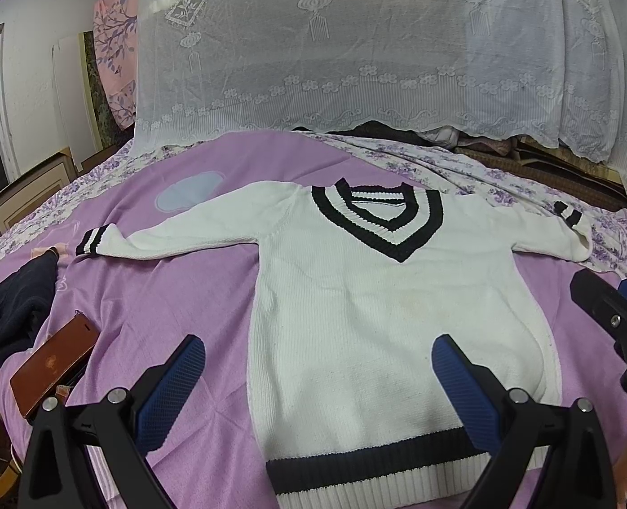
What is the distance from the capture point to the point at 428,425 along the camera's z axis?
0.17 meters

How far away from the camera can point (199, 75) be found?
0.75 metres

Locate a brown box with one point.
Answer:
[52, 366]

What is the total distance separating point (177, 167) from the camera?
640 millimetres

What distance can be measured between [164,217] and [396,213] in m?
0.40

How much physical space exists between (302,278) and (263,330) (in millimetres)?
83

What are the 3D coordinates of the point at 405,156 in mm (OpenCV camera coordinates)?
(214, -232, 595)

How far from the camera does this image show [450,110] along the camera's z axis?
61.4 centimetres

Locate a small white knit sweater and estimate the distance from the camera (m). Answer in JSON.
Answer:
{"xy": [367, 326], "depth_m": 0.253}

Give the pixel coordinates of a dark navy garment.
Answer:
(16, 312)

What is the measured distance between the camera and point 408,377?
0.20 m

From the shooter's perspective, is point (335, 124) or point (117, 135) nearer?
point (335, 124)

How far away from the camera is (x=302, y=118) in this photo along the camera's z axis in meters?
0.80

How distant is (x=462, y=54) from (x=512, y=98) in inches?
6.79

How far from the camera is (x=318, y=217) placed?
1.351ft

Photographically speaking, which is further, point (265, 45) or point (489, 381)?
point (265, 45)

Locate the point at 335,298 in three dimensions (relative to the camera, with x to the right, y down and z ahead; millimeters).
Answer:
(23, 45, 284)

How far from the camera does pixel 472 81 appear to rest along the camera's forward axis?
53.1 cm

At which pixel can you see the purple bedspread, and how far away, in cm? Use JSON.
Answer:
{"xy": [178, 281], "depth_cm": 30.2}

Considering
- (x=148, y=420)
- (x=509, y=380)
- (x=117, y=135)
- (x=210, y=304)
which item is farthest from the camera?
(x=117, y=135)

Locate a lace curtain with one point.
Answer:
[367,56]

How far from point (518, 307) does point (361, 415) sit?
0.732 feet
